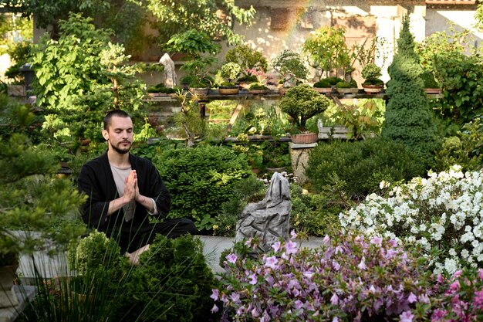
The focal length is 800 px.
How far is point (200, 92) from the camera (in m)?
11.82
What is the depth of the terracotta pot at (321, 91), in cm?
1203.9
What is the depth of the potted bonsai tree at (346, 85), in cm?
1208.6
